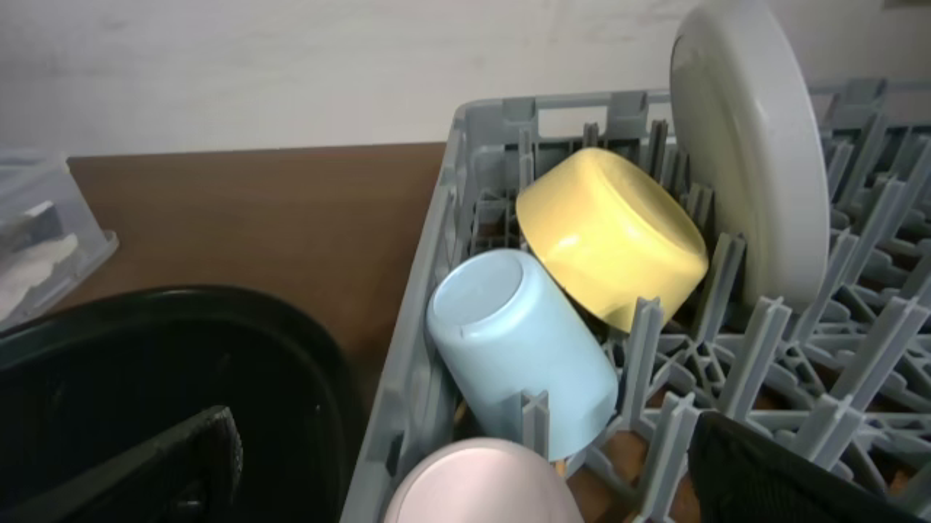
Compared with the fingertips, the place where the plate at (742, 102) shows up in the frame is higher.
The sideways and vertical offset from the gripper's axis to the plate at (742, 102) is 4.7 in to the right and 2.0 in up.
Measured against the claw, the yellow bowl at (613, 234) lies right.
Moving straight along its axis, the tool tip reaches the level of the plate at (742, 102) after 5.5 in.
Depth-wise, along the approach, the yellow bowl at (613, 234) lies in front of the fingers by 5.9 in.
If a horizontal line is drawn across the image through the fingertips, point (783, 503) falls below it.
